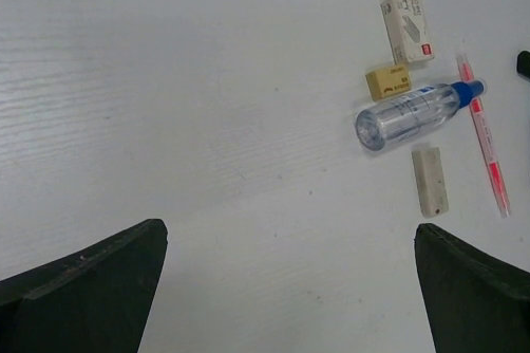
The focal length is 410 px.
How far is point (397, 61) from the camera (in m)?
0.33
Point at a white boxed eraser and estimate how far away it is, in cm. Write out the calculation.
Position in the image: (404, 12)
Opposite edges: (387, 33), (425, 24)
Size in the image = √((425 − 387)² + (33 − 24)²) = 39 px
Real size ≈ 3.2 cm
Depth = focal length × real size / size in the image = 410 × 3.2 / 39 = 33.6 cm
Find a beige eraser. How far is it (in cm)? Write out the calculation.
Position in the image: (387, 81)
Opposite edges: (385, 68), (393, 95)
Size in the image = √((393 − 385)² + (95 − 68)²) = 28 px
Real size ≈ 2.2 cm
Depth = focal length × real size / size in the image = 410 × 2.2 / 28 = 32.2 cm
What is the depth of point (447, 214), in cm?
35.0
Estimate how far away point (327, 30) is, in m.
0.31
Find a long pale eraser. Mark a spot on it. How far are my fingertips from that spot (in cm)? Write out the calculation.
Where the fingertips would meet: at (287, 230), depth ≈ 14.9 cm
Long pale eraser: at (428, 166), depth ≈ 33.1 cm
Forward = object depth − fingertip depth = 33.1 − 14.9 = 18.2 cm
Right of the fingertips ≈ 10.6 cm
Down from the fingertips ≈ -3.0 cm
Total distance = √(forward² + right² + down²) = √(18.2² + 10.6² + (-3.0)²) = 21.3 cm
